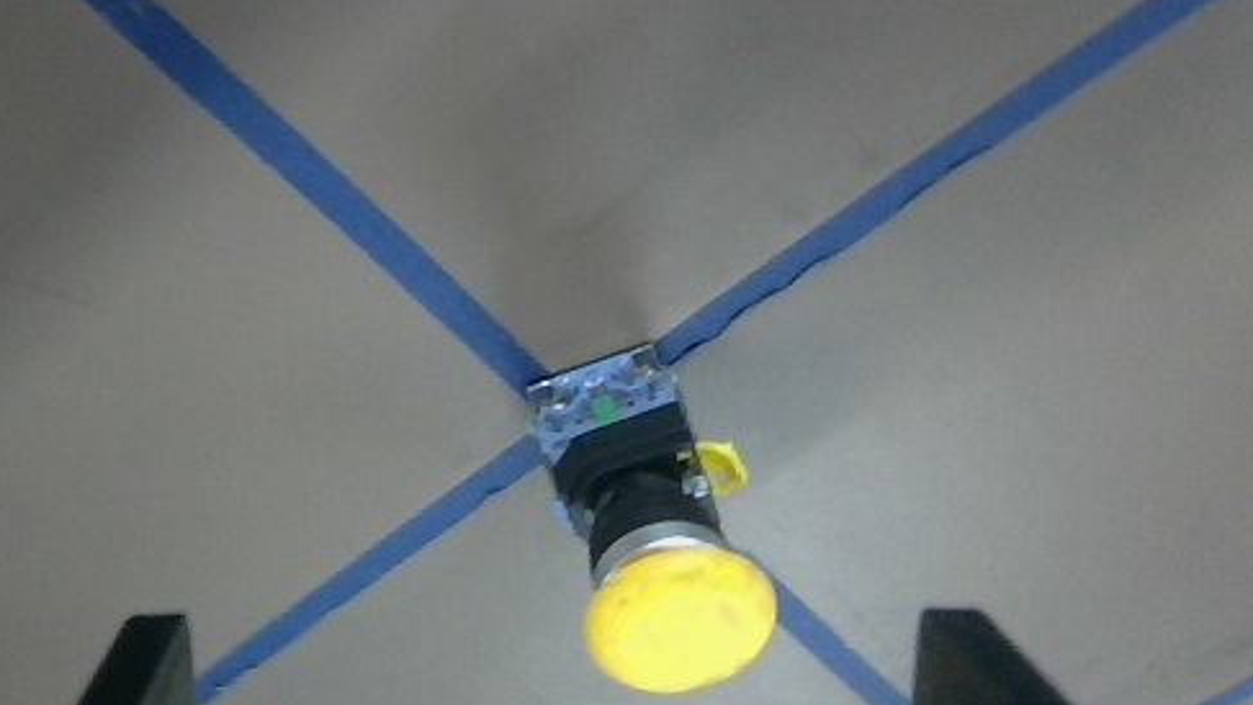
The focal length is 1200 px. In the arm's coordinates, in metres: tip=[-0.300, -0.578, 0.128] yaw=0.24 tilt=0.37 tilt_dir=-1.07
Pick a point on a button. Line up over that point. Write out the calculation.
Button: pixel (649, 557)
Going straight down, the gripper lands at: (465, 209)
Error right in the image: about 0.029 m
Error up in the image: about -0.042 m
Image right, in the arm's axes = (cos(yaw), sin(yaw)) = (cos(0.24), sin(0.24)) = (0.971, 0.238)
Image up, in the arm's axes = (-sin(yaw), cos(yaw)) = (-0.238, 0.971)
Move = error right * image right + error up * image up = 0.029 * (0.971, 0.238) + (-0.042) * (-0.238, 0.971) = (0.038, -0.034) m
New position = tip + move = (-0.300, -0.578) + (0.038, -0.034) = (-0.262, -0.612) m
Distance to move = sqrt(0.038^2 + (-0.034)^2) = 0.051 m
Lined up to begin with (within 0.02 m)? 0.051 >= 0.02, so no
